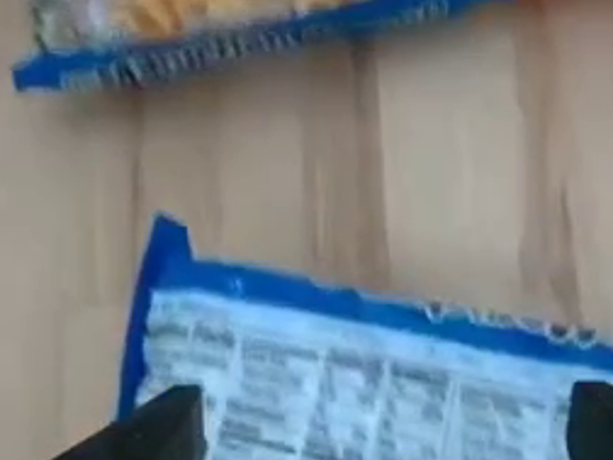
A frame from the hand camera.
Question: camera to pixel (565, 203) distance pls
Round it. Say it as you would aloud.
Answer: Twenty centimetres

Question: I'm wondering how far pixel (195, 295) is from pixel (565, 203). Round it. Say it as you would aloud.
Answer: Ten centimetres

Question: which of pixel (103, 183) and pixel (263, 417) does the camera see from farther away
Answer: Pixel (103, 183)

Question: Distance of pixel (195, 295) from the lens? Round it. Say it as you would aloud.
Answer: Nineteen centimetres

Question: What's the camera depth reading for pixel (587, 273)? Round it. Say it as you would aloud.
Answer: Twenty centimetres

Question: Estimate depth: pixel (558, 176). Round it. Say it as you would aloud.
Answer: Twenty centimetres

